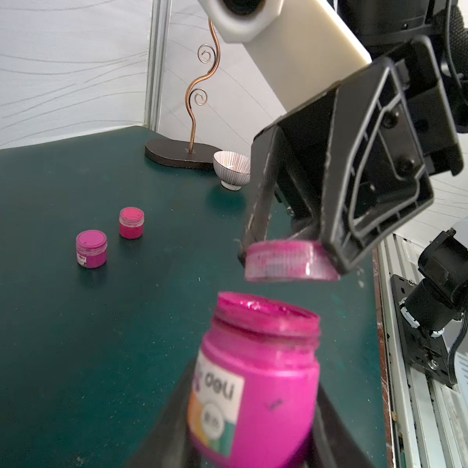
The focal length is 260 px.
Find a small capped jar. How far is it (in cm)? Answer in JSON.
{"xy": [91, 248], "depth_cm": 31.7}
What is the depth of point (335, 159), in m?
0.098
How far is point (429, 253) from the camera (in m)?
0.400
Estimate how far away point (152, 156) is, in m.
0.611
